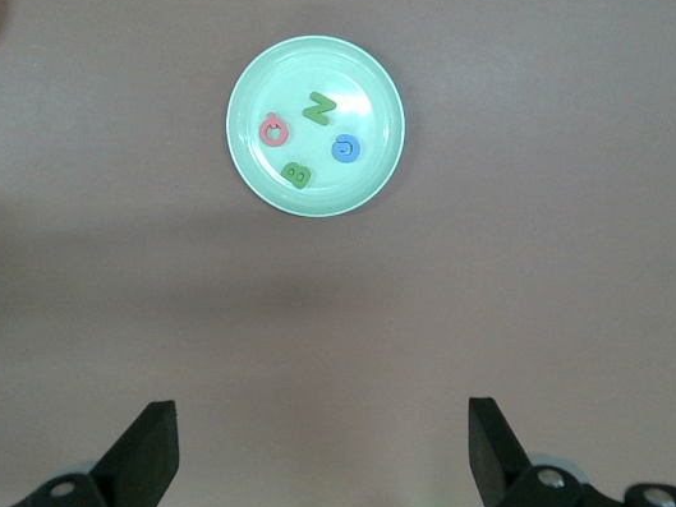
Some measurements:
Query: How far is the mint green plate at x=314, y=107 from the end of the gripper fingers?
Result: It measures 0.448 meters.
